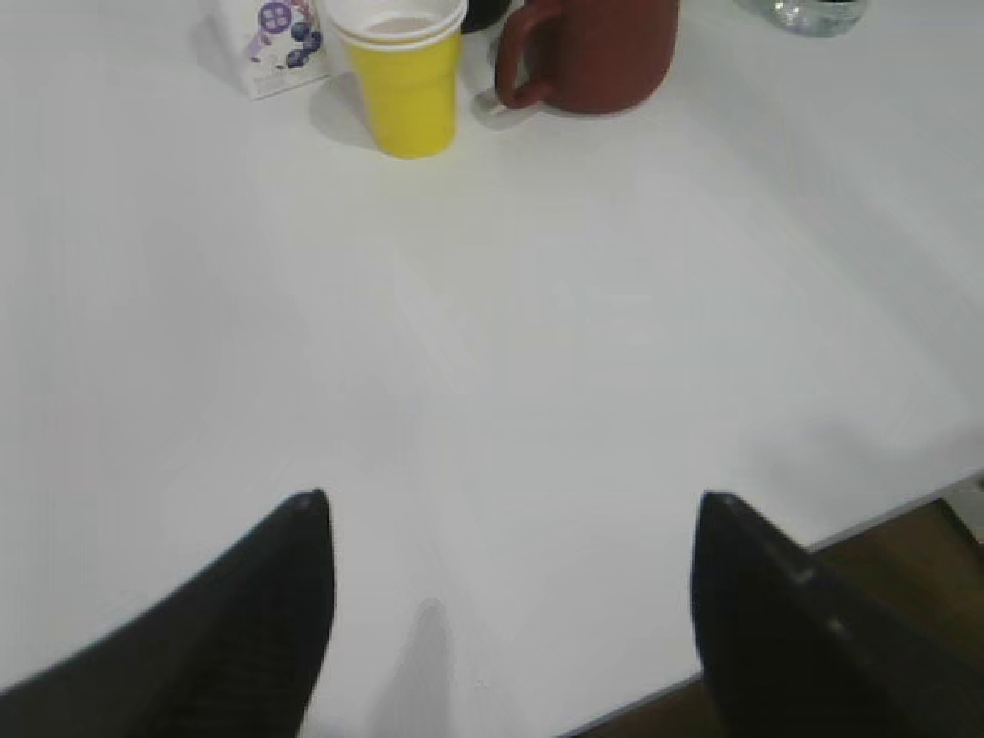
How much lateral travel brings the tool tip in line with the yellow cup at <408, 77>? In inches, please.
1.8 to the left

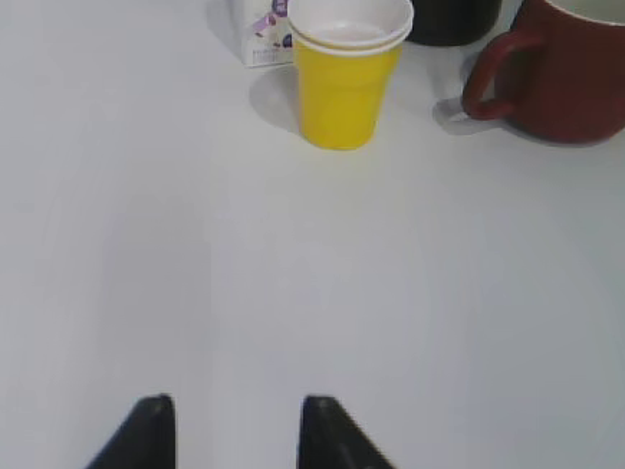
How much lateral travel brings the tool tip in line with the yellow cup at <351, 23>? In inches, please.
3.0 to the right

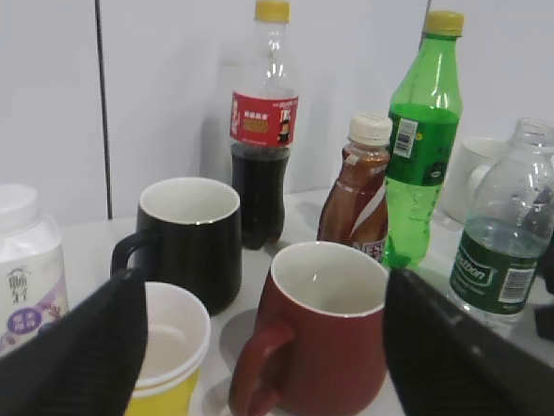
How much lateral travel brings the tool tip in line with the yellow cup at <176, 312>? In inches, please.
1.9 to the left

